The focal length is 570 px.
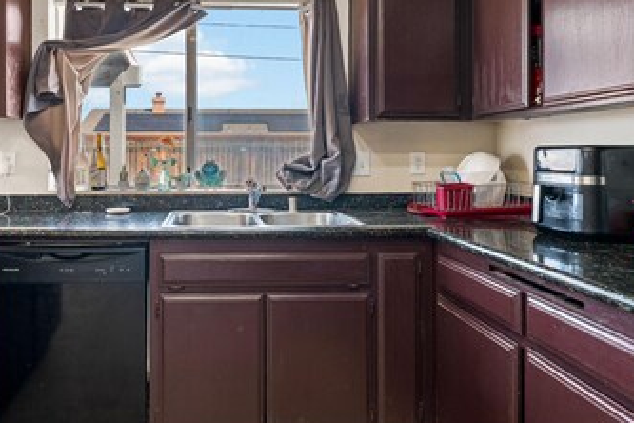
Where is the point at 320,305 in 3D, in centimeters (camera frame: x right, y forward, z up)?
(0, 230, -36)

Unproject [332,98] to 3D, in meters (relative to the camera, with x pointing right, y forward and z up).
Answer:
(0.07, 2.77, 0.56)

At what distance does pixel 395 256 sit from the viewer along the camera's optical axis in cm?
234

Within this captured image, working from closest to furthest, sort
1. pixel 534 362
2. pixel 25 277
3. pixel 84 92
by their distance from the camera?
pixel 534 362 → pixel 25 277 → pixel 84 92

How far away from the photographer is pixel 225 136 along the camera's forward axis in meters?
2.92

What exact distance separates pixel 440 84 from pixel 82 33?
1731 mm

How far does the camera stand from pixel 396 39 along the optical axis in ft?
8.53

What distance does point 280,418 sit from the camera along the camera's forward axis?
2.31m

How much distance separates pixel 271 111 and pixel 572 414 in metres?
1.93

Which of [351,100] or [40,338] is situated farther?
[351,100]

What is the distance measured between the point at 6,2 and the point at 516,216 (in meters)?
2.45

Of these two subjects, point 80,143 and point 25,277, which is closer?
point 25,277

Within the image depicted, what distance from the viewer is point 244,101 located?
2.92m

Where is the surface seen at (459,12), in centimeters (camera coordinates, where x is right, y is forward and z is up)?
(64, 263, 92)

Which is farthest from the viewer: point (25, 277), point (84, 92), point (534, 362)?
point (84, 92)

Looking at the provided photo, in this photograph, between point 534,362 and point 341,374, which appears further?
point 341,374

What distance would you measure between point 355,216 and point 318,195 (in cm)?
24

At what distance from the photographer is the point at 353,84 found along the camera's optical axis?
2849 mm

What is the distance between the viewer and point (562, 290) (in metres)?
1.56

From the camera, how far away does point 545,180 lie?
2.12m

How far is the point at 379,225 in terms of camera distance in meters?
2.33

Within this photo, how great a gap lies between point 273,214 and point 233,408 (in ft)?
3.00

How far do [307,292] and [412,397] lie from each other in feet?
1.91
